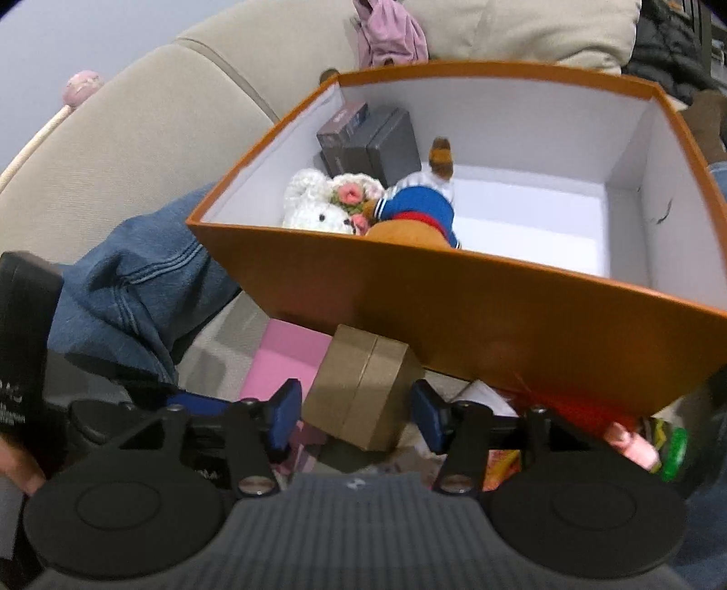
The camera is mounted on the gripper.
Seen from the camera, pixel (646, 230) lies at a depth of 21 centimetres.
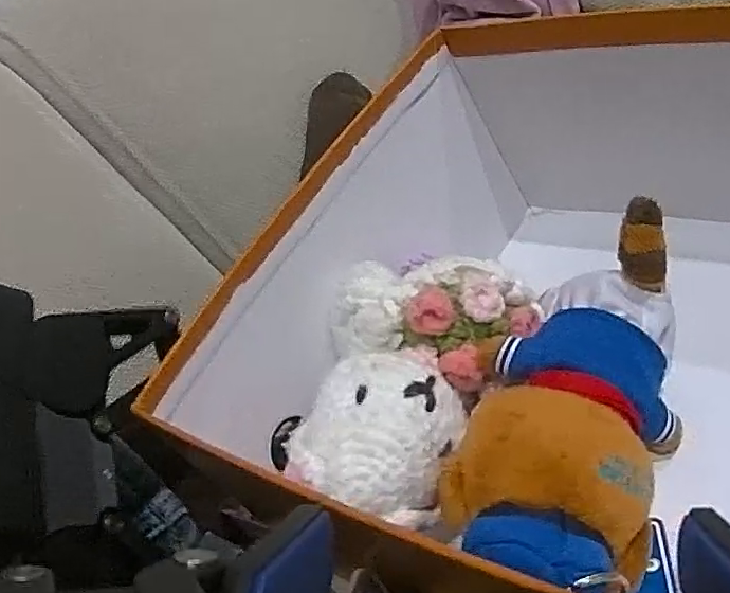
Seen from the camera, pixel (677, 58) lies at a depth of 28 centimetres.
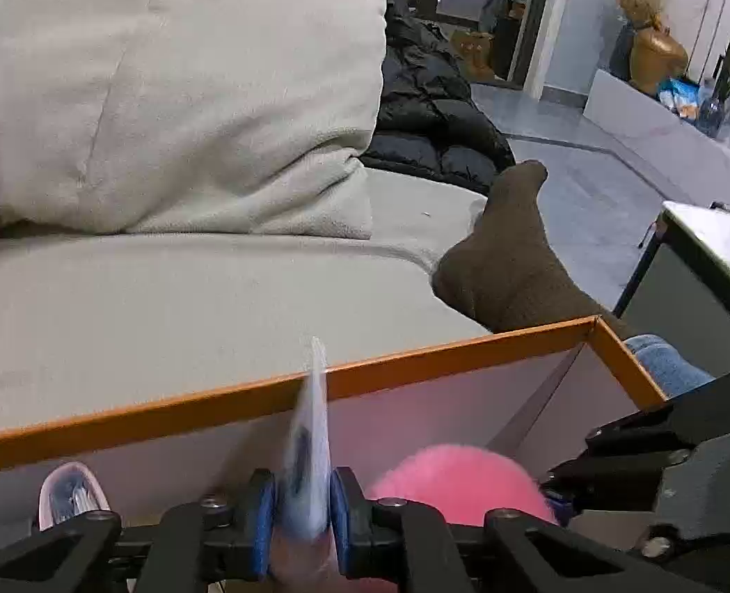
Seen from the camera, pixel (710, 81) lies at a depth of 198 centimetres.
